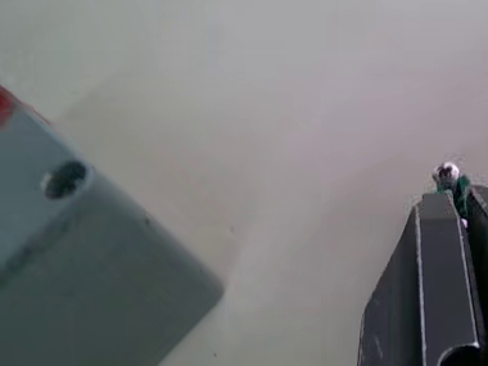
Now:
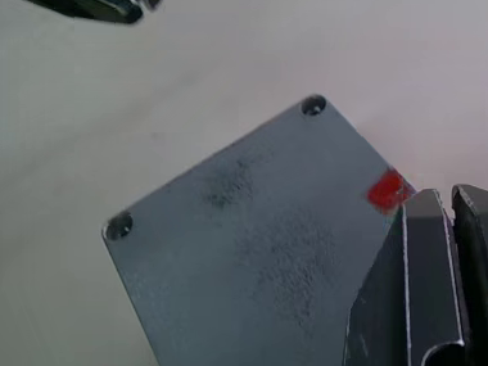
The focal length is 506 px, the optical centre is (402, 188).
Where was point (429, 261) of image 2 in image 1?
on the gripper
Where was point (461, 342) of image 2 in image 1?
on the gripper
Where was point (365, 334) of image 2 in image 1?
on the gripper
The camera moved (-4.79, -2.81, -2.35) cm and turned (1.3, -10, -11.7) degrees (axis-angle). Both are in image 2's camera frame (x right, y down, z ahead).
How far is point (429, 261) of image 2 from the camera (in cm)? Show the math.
Same point in image 1: it moves with the camera, so can't triangulate
Depth by eye ≈ 6.9 cm
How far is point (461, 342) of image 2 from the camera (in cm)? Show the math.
Same point in image 1: it moves with the camera, so can't triangulate
Depth by eye ≈ 5.9 cm
